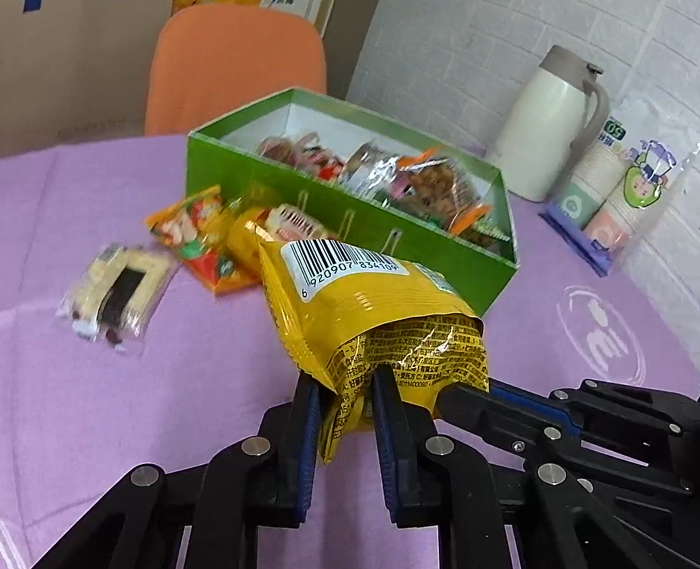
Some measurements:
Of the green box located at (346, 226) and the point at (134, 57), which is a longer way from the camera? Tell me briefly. Probably the point at (134, 57).
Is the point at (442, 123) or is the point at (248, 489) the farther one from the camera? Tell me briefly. The point at (442, 123) is farther.
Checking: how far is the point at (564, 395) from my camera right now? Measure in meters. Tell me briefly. About 0.13 m.
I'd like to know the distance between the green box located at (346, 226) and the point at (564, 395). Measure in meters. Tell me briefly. Somewhere around 0.19 m.
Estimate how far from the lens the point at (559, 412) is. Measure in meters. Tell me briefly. It's 0.12 m away.
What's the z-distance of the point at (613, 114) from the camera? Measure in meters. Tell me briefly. That's 0.40 m.
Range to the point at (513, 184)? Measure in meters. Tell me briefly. It's about 0.54 m away.
